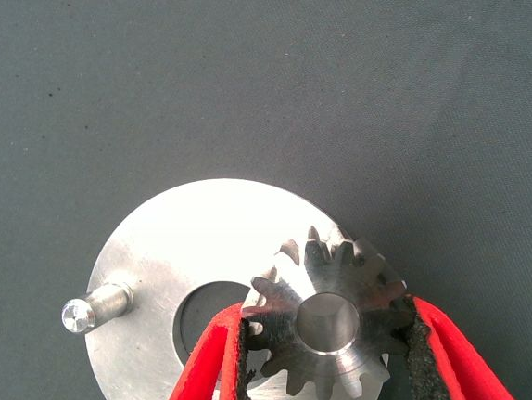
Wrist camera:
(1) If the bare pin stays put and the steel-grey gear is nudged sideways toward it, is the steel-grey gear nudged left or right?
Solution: Left.
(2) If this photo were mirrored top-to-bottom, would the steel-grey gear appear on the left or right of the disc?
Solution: Right.
